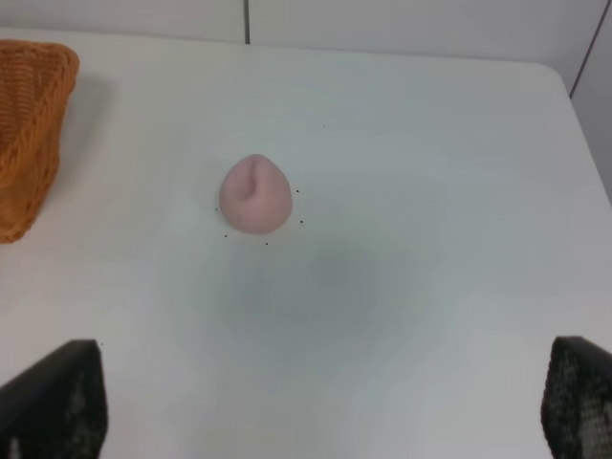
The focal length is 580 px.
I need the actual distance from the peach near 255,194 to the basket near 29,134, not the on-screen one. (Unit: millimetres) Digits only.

176

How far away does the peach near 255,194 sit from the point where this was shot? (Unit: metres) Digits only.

0.48

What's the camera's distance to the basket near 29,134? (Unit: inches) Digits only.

17

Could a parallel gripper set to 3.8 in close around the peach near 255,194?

yes

